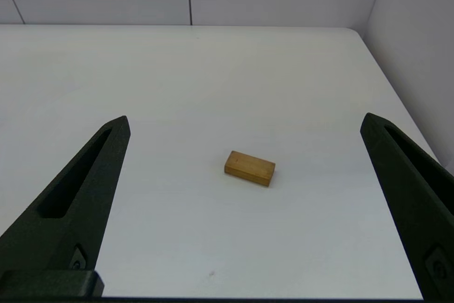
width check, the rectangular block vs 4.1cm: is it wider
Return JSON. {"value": false}
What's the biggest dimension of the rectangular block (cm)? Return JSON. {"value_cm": 5.7}
